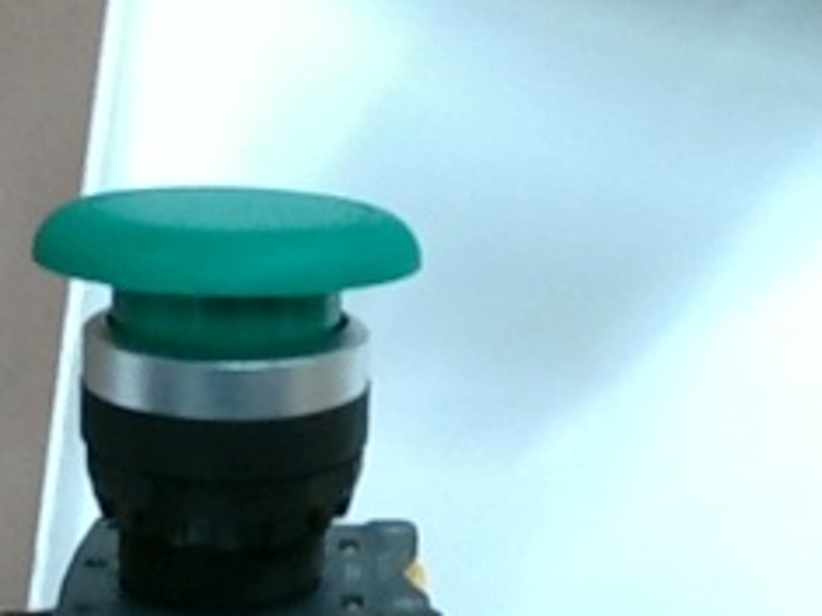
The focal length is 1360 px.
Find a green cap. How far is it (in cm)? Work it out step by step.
Pixel: (229, 246)
Edges: (46, 267), (389, 280)
Size in pixels = sqrt((389 - 46)**2 + (280 - 267)**2) = 343 px
Physical size ~ 3.6 cm
Depth = focal length * physical size / size in pixels = 1360 * 3.6 / 343 = 14.3 cm
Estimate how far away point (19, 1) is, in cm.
28.7
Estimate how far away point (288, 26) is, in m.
0.268
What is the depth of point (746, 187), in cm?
26.3
